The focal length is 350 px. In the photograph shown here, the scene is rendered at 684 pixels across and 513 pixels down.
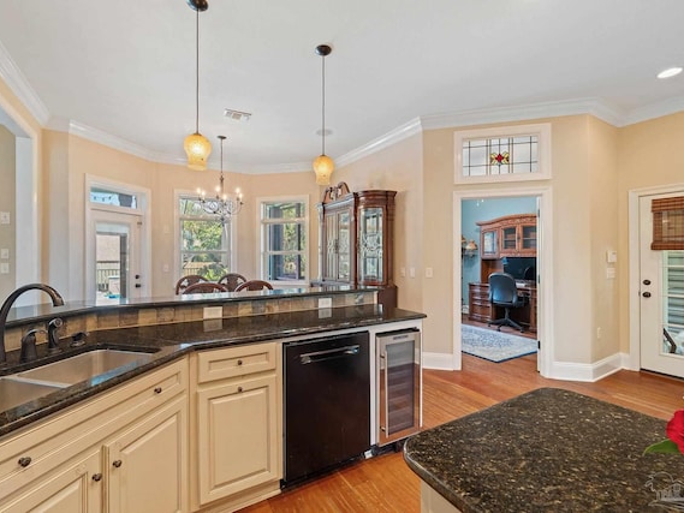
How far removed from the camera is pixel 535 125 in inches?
152

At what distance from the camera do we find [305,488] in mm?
2047

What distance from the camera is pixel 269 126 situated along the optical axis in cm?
438

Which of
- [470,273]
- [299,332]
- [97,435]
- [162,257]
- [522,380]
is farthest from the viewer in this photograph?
[470,273]

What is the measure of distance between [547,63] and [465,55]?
0.74 meters

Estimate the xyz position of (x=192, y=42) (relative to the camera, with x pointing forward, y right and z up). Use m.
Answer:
(2.60, -1.13, 1.62)

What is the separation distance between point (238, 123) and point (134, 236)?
2.45 metres

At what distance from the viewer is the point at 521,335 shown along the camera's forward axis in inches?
228

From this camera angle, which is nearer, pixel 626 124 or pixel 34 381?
pixel 34 381

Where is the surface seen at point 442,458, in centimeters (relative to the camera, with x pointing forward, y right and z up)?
(87, 25, -50)

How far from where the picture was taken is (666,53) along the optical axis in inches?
115

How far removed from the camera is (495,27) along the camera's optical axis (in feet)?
8.27

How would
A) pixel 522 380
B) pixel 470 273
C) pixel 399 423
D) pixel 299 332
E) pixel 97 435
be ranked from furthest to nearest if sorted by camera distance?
pixel 470 273 > pixel 522 380 > pixel 399 423 > pixel 299 332 > pixel 97 435

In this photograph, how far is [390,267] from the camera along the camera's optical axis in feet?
15.1

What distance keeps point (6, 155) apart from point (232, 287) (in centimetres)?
291

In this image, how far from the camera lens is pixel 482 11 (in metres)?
2.36

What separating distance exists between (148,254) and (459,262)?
4.48 metres

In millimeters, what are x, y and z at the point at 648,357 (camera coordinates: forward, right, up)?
(4054, 3415, -1129)

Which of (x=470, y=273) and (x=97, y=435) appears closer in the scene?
(x=97, y=435)

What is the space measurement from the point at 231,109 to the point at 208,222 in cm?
262

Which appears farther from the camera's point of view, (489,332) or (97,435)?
(489,332)

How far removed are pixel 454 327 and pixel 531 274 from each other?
3.16 metres

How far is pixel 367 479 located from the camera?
7.00 ft
